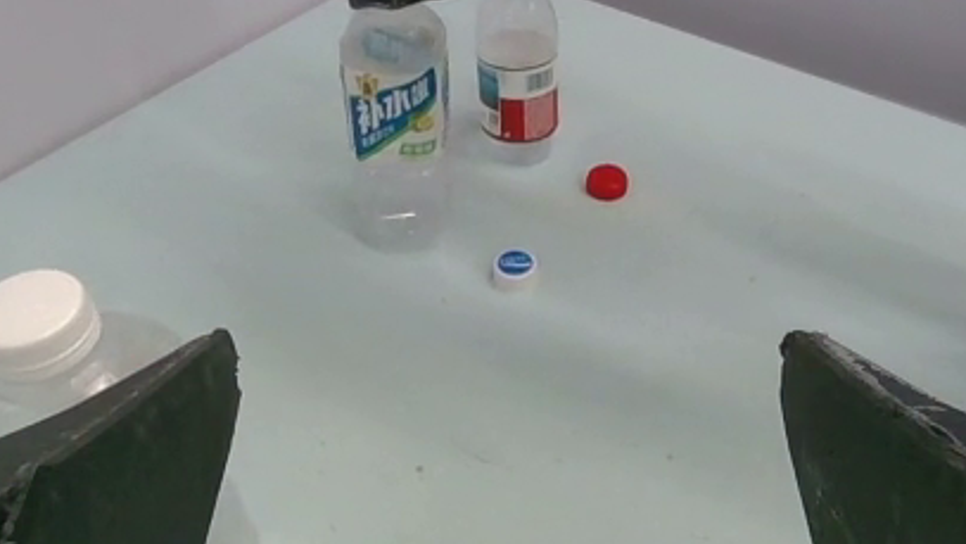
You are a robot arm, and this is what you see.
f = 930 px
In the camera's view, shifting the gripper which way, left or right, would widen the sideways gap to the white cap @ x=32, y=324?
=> Right
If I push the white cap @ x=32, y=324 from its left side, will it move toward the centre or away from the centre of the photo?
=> Toward the centre
